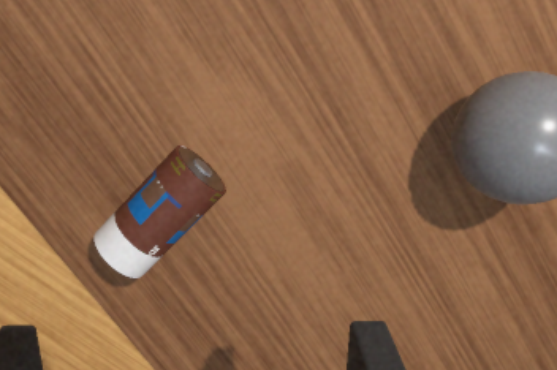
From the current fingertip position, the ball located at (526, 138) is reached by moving 4.1 inches to the right, 1.5 inches up and 2.2 inches forward.
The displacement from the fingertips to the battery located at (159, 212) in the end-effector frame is 0.7 inches to the left, 0.1 inches up and 2.9 inches forward.
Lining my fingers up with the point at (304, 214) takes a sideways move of 1.6 inches to the right.
